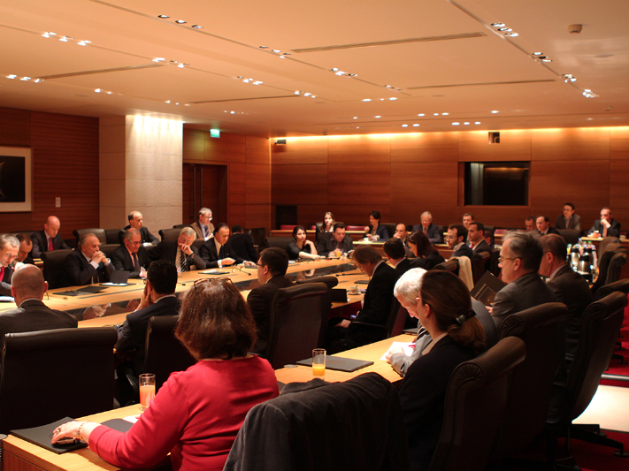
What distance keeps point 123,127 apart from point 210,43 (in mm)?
6371

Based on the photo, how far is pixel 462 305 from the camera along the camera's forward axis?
2.55 meters

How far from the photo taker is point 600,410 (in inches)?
191

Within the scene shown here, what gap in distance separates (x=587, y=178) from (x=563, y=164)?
0.59m

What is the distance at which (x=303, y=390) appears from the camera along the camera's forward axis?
155cm

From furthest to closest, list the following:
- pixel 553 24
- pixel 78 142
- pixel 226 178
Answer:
pixel 226 178 → pixel 78 142 → pixel 553 24

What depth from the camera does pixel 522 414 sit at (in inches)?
119

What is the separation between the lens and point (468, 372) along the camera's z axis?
205cm

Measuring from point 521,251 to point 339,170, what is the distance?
12142 millimetres

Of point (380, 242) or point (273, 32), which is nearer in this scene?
point (273, 32)

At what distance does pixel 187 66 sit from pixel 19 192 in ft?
18.4

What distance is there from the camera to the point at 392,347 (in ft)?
11.3

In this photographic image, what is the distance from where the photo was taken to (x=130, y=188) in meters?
11.7

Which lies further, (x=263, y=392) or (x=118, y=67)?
(x=118, y=67)

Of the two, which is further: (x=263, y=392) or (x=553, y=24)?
(x=553, y=24)

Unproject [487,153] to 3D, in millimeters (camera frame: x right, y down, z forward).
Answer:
(4004, -1909, 14114)

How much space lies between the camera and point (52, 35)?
5575 millimetres

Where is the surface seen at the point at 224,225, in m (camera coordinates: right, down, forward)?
(-1.26, -0.14, 8.57)

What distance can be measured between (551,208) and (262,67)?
8976mm

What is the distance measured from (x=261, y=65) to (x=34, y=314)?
4094mm

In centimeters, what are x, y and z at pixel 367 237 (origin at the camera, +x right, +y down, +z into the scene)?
(107, 4, 1235)

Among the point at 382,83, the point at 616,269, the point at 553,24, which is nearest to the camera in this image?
the point at 553,24

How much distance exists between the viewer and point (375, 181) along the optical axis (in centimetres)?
1541
